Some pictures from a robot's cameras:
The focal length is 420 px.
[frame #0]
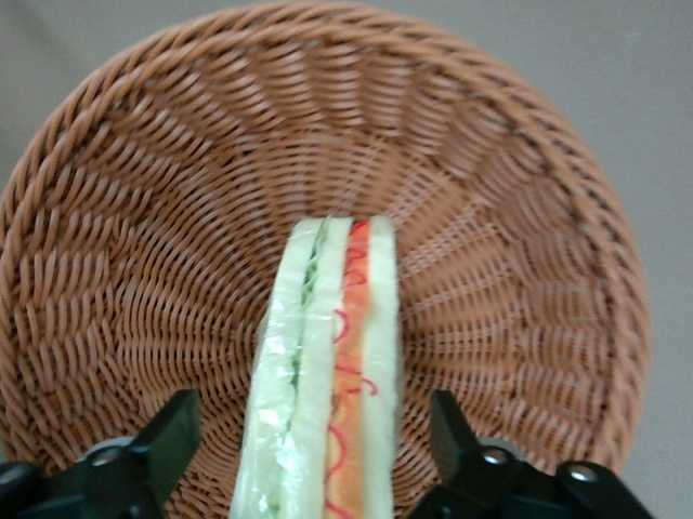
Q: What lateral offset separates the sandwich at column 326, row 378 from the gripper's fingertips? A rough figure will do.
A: right by 4 mm
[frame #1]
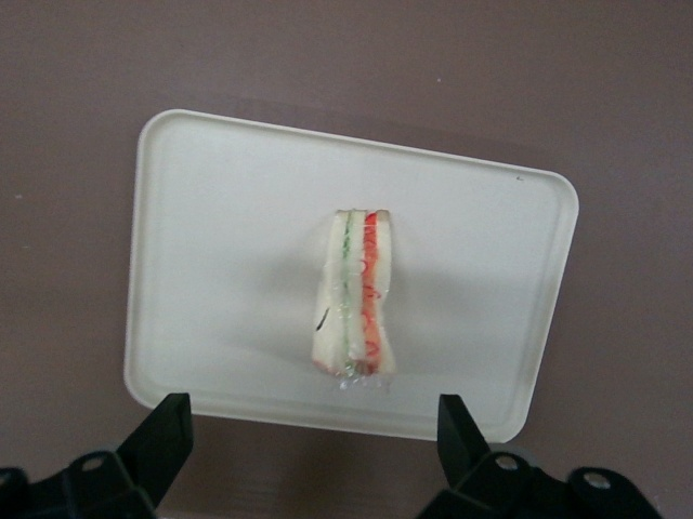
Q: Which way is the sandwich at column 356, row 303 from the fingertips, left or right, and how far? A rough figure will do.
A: right by 18 mm
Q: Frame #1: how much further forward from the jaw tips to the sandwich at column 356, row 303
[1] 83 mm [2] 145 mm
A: [2]
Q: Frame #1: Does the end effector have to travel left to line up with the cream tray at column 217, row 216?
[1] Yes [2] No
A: [1]
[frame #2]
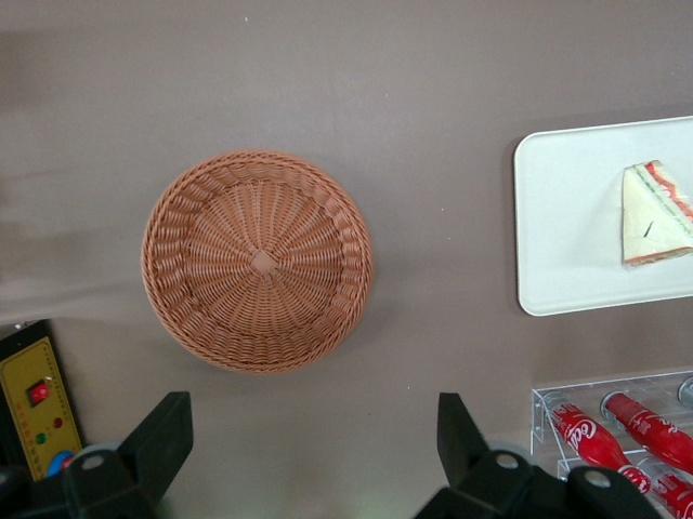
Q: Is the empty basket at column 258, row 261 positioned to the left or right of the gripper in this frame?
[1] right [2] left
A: [2]
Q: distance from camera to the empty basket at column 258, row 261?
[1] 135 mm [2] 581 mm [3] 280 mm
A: [2]
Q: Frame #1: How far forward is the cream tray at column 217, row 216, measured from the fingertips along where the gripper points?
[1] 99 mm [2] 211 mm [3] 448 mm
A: [2]
